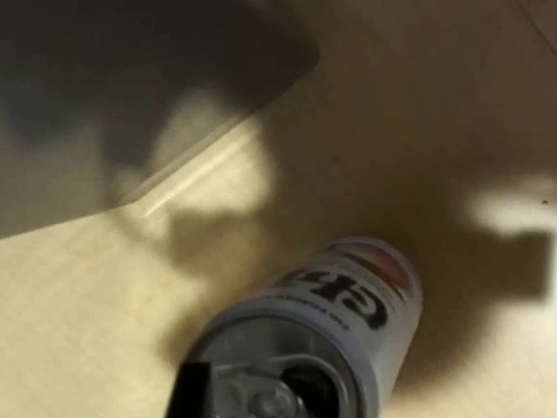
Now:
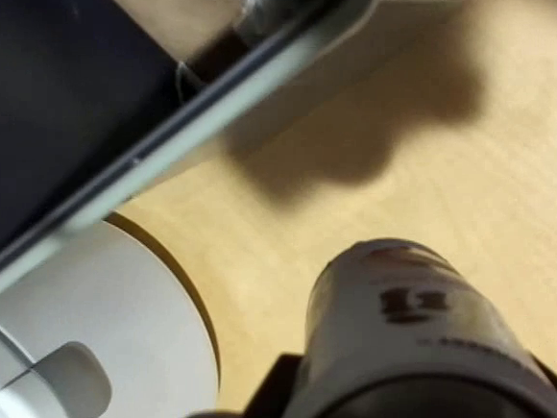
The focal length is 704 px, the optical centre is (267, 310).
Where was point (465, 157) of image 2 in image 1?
hidden
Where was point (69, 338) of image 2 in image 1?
out of view
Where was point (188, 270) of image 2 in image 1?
out of view
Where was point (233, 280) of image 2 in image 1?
out of view
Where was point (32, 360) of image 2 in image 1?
out of view
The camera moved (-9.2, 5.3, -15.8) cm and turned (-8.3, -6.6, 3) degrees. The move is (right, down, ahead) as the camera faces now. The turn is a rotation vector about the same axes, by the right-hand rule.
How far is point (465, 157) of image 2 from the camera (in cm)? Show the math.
Same point in image 1: hidden, so can't triangulate
Depth: about 48.6 cm
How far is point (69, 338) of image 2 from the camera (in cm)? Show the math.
Same point in image 1: out of view, so can't triangulate
Depth: about 46.1 cm
